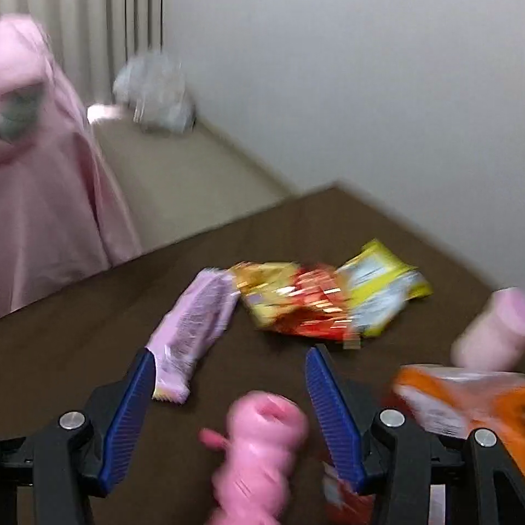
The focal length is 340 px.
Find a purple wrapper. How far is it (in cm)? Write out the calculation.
Position in the image: (190, 329)
Edges: (163, 319), (211, 346)
Span in pixels = sqrt((211 - 163)^2 + (346 - 319)^2) = 55 px
Physical span: about 3.5 cm
Depth = focal length * physical span / span in pixels = 340 * 3.5 / 55 = 21.6 cm
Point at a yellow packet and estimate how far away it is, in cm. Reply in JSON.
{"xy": [383, 291], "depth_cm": 25.4}
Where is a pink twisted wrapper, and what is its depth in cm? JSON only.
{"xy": [251, 494], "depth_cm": 12.8}
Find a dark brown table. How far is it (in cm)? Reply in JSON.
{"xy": [24, 352], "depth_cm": 18.9}
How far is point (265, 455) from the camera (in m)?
0.142
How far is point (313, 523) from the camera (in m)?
0.136
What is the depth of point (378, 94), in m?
0.717
